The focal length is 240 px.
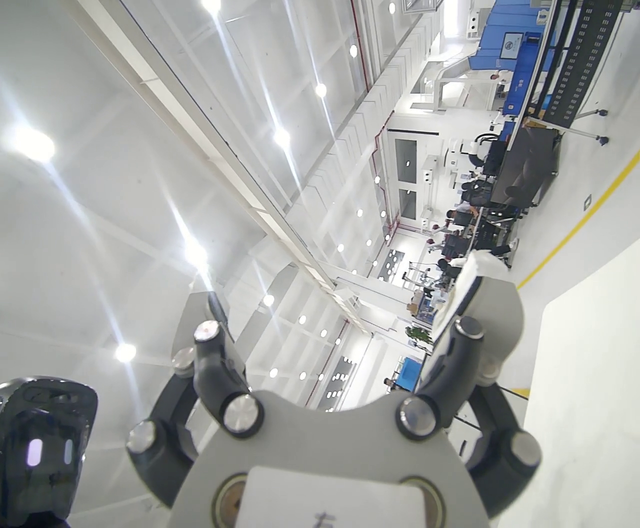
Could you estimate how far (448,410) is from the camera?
0.200ft

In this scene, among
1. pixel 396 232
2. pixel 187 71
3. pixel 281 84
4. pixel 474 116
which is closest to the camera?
pixel 187 71

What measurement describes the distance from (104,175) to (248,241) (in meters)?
1.874

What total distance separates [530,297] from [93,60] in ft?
15.474

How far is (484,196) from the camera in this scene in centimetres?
395.3

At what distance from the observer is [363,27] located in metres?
3.914

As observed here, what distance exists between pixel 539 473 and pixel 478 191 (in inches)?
176.79

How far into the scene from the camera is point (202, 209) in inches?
114.44

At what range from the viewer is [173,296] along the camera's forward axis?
291.0 centimetres

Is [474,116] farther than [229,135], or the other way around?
[474,116]

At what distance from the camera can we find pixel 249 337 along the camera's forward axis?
4091 mm

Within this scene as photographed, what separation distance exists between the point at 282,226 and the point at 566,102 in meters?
3.167

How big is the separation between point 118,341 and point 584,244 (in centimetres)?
456.1

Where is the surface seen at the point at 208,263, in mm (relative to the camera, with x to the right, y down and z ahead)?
(-1525, 159, 3188)

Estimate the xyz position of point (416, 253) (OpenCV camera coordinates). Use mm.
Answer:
(2365, 45, 5995)

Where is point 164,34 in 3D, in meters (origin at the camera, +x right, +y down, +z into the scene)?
(-1.438, -1.972, 2.015)

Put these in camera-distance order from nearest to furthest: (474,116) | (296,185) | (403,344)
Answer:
(296,185) → (474,116) → (403,344)

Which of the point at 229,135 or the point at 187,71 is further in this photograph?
the point at 229,135

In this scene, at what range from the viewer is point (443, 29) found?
481.7 centimetres

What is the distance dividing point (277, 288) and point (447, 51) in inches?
239.47

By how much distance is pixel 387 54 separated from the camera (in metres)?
4.672

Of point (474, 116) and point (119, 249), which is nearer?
point (119, 249)

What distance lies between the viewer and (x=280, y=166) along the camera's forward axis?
365.6 cm
